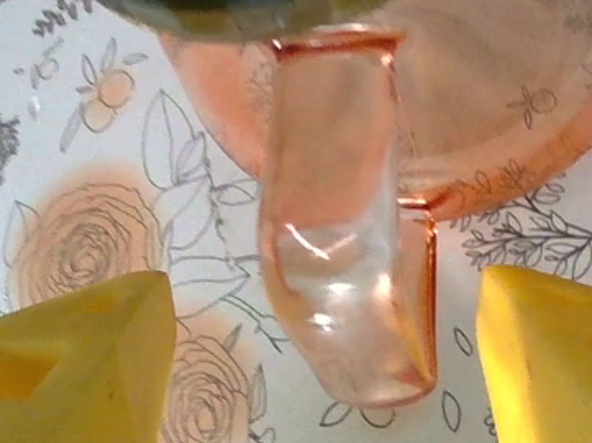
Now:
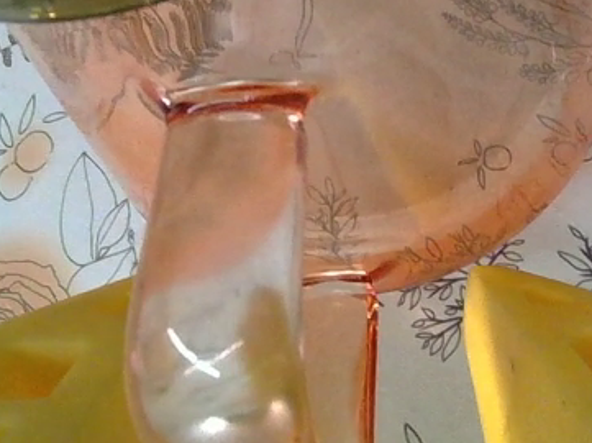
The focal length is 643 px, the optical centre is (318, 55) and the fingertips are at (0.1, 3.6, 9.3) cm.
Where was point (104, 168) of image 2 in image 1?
[183, 104]
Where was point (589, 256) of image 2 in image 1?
out of view
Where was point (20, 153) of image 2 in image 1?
[104, 90]
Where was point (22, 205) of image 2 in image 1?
[107, 136]
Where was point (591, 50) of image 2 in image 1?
out of view
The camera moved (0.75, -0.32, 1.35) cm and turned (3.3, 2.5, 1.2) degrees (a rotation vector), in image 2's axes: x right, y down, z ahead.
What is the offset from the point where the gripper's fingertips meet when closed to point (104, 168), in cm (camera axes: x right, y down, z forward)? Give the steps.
Match in image 1: (183, 104)
Lens distortion: small
With the camera's turn undone = (183, 104) rotated by (-3.3, -2.5, -1.2) degrees = (154, 145)
Shift in x = 154 - 104 = 50 px
Pixels from centre = 154 - 318 = -164 px
Depth = (focal length * move right - pixels from centre * move ahead) / shift = (643 * 0.75 - (-164) * 1.35) / 50 = (482.25 - (-221.4)) / 50 = 703.65 / 50 = 14.1 cm
Right of the camera = (x - centre x) * depth / focal length = (104 - 318) * 14.1 / 643 = -4.7 cm
Down from the camera = (y - centre y) * depth / focal length = (168 - 55) * 14.1 / 643 = 2.5 cm
From the fingertips = (right, down, depth) - fingertips = (-4.7, 2.5, 14.1) - (0.1, 3.6, 9.3) = (-4.8, -1.1, 4.8) cm
Between the fingers? no
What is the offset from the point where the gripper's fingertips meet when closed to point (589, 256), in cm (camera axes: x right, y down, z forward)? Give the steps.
Match in image 1: out of view, so can't triangulate
Depth: about 11.2 cm
Right of the camera = (x - centre x) * depth / focal length = (589 - 318) * 11.2 / 643 = 4.7 cm
Down from the camera = (y - centre y) * depth / focal length = (256 - 55) * 11.2 / 643 = 3.5 cm
From the fingertips = (right, down, depth) - fingertips = (4.7, 3.5, 11.2) - (0.1, 3.6, 9.3) = (4.6, -0.1, 1.9) cm
Between the fingers? no
